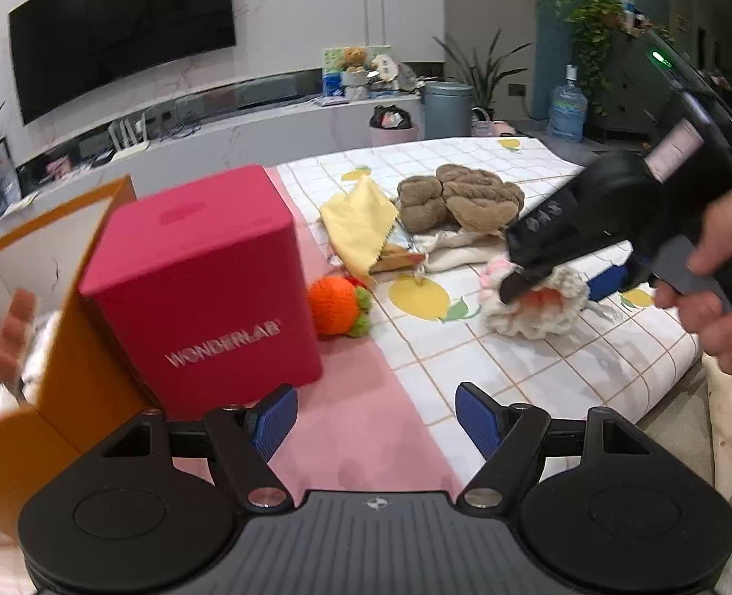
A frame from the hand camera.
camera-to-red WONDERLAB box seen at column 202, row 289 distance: 17 cm
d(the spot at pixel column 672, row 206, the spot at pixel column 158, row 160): 176 cm
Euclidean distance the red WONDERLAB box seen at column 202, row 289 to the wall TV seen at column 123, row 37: 182 cm
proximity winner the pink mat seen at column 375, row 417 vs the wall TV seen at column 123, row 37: the pink mat
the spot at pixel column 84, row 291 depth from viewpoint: 14 cm
